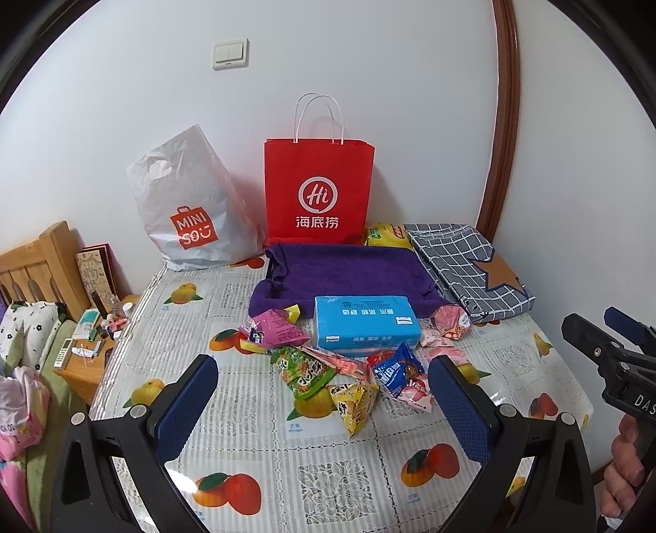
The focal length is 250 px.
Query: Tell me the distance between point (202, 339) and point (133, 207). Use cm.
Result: Roughly 51.1 centimeters
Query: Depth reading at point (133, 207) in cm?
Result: Roughly 55.9 centimeters
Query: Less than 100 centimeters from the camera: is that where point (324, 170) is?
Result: Yes
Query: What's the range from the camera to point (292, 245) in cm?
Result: Roughly 57.6 centimeters
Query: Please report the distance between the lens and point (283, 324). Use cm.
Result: Roughly 34.1 centimeters
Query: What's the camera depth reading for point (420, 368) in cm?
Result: Roughly 31.3 centimeters
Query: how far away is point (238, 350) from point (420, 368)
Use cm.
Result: Roughly 27.1 centimeters
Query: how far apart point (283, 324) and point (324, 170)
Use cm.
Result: Roughly 33.1 centimeters
